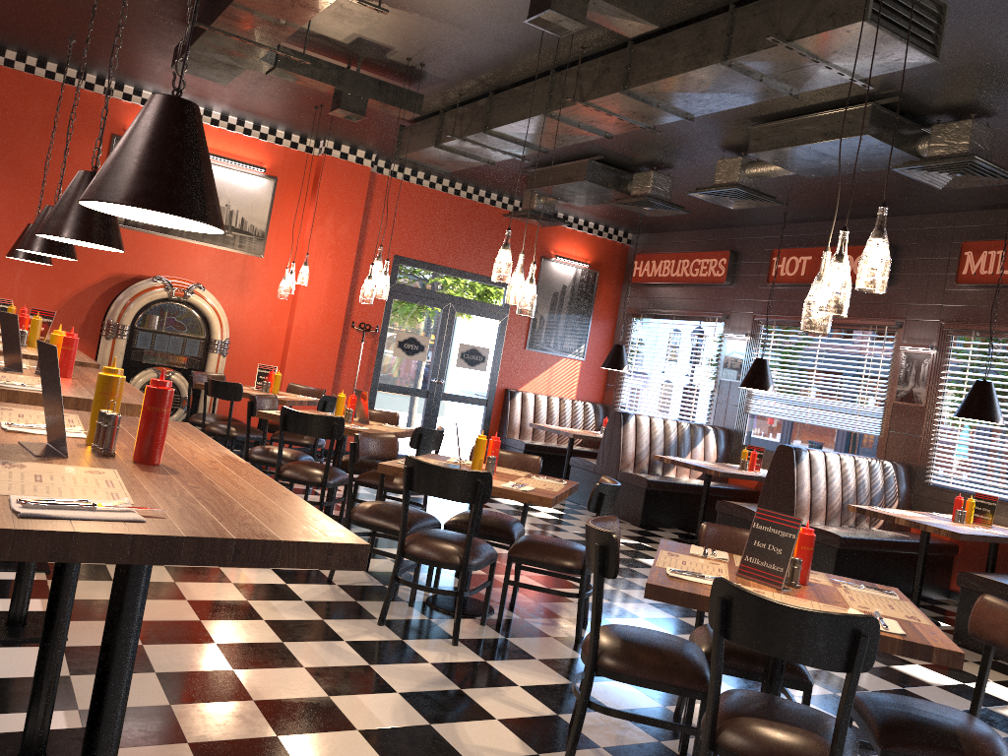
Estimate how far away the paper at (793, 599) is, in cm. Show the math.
Edges: (741, 584), (843, 613)
Real size ≈ 34.7 cm
Size in pixels = sqrt((843 - 741)^2 + (613 - 584)^2) = 106 px
Focal length ≈ 870 px
Distance from the camera = focal length * real size / size in pixels = 870 * 34.7 / 106 = 284.8 cm
